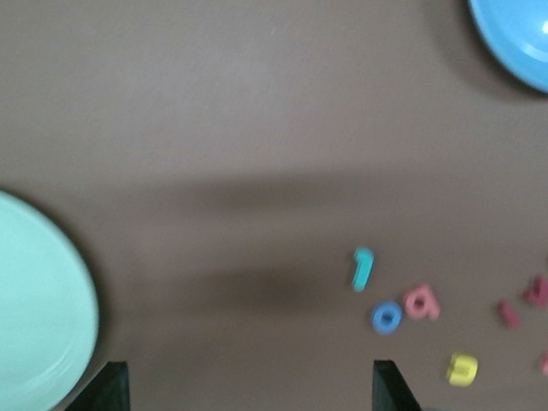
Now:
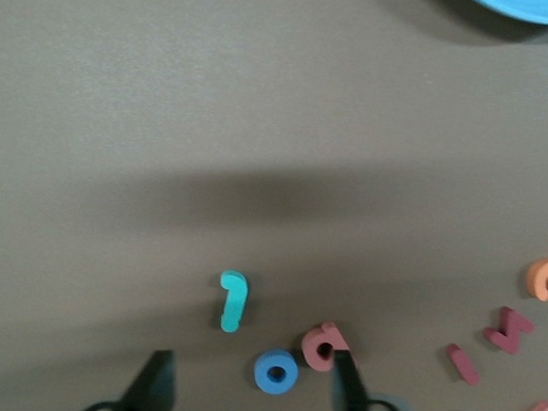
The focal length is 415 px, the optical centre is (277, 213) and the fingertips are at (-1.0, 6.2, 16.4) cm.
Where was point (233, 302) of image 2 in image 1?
[362, 270]
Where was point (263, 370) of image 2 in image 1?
[378, 317]
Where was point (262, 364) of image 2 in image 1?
[377, 312]
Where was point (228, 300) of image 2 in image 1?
[358, 268]
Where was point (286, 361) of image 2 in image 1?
[394, 310]
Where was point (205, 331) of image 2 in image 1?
[341, 290]
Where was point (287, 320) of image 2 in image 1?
[396, 281]
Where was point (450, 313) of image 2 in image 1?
[501, 279]
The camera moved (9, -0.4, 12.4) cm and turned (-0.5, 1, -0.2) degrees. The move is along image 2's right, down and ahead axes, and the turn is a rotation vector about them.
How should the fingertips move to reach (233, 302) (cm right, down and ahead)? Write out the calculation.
Match in image 1: (362, 270)
Lens distortion: small
Without the rotation = (362, 270) rotated by (0.5, -1, 0.2) degrees = (354, 266)
Shift in x = 354 - 233 = 121 px
Pixels from centre = 354 - 277 = 77 px
Depth = (focal length × move right - pixels from centre × move ahead) / shift = (415 × 9 - 77 × 12.4) / 121 = (3735 - 954.8) / 121 = 2780.2 / 121 = 23.0 cm
Right of the camera = (x - centre x) × depth / focal length = (233 - 277) × 23.0 / 415 = -2.4 cm
Down from the camera = (y - centre y) × depth / focal length = (302 - 213) × 23.0 / 415 = 4.9 cm
Offset = (right, down, depth) - fingertips = (-2.4, 4.9, 23.0) - (-1.0, 6.2, 16.4) = (-1.4, -1.3, 6.6) cm
Between the fingers? no
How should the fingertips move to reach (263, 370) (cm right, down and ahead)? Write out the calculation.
Match in image 1: (378, 317)
Lens distortion: small
Without the rotation = (378, 317) rotated by (0.5, -1, 0.2) degrees = (370, 313)
Shift in x = 370 - 263 = 107 px
Pixels from centre = 370 - 277 = 93 px
Depth = (focal length × move right - pixels from centre × move ahead) / shift = (415 × 9 - 93 × 12.4) / 107 = (3735 - 1153.2) / 107 = 2581.8 / 107 = 24.1 cm
Right of the camera ≈ -0.9 cm
Down from the camera ≈ 9.3 cm
Offset = (right, down, depth) - fingertips = (-0.9, 9.3, 24.1) - (-1.0, 6.2, 16.4) = (0.1, 3.1, 7.7) cm
Between the fingers? no
